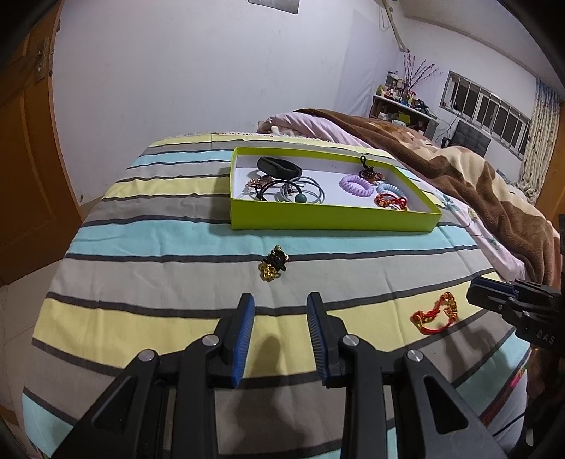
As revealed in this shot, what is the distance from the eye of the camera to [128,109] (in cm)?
75.9

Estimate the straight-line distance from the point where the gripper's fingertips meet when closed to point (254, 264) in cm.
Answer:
5.8

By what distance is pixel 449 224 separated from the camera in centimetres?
28.0

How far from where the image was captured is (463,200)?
1.638 ft

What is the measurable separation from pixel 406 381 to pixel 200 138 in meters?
0.48

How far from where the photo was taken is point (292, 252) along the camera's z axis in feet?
0.65

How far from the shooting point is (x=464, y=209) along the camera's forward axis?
441mm

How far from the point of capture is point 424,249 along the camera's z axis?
231mm

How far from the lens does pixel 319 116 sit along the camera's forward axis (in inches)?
27.10

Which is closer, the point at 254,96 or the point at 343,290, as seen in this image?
the point at 343,290

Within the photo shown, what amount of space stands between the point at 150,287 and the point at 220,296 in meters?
0.06

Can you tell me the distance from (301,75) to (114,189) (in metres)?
1.58

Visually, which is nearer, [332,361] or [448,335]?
[332,361]

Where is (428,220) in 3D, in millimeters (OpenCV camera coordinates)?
(199, -30, 240)

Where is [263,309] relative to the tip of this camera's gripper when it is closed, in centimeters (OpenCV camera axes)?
(-1.1, 1.4, 2.3)

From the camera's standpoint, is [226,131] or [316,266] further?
[226,131]

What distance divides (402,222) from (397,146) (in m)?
0.59

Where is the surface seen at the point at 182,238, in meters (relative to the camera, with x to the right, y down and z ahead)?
(-0.091, -0.004, 0.190)

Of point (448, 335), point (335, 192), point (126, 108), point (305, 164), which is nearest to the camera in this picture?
point (448, 335)

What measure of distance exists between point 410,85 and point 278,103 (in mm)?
1846

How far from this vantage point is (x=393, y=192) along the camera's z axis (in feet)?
1.07

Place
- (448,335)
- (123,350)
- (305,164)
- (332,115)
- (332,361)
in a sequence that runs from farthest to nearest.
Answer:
(332,115) → (305,164) → (448,335) → (123,350) → (332,361)

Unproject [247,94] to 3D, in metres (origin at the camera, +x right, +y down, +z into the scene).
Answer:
(-0.199, -0.943, 1.139)

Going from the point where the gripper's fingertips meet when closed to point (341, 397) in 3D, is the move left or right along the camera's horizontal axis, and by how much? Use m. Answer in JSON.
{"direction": "right", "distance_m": 0.040}

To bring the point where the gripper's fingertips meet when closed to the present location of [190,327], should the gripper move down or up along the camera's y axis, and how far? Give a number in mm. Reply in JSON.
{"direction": "down", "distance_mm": 24}

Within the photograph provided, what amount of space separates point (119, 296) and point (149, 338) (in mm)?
48

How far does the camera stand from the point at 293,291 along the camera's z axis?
0.17m
